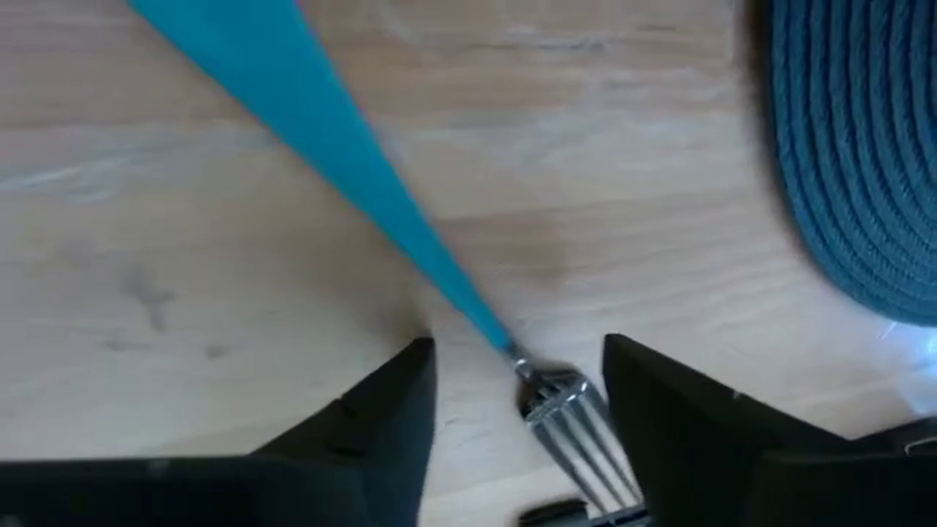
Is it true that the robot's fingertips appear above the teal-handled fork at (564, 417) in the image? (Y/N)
Y

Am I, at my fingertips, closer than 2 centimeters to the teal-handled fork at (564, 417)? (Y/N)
N

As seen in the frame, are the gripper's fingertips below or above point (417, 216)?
below

